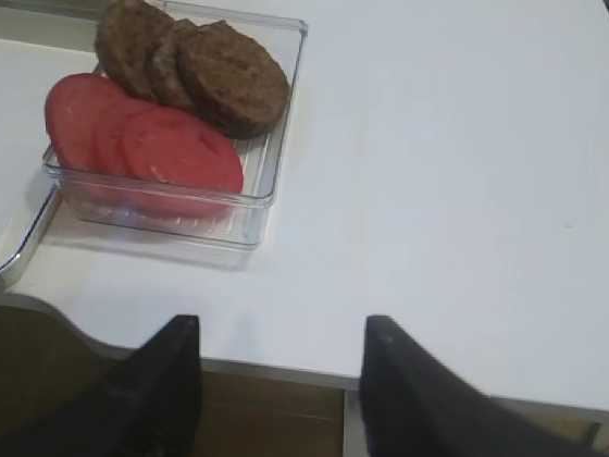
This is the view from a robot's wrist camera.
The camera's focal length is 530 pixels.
[request] how far are the fingertips from the red round slice at (169, 146)?
[reply] 25 cm.
[request] hmm, the dark brown patty at (236, 84)... left of my hand or right?
[reply] Left.
[request] how far forward along the approach axis is the dark brown patty at (236, 84) relative to the finger tips
[reply] 29 cm.
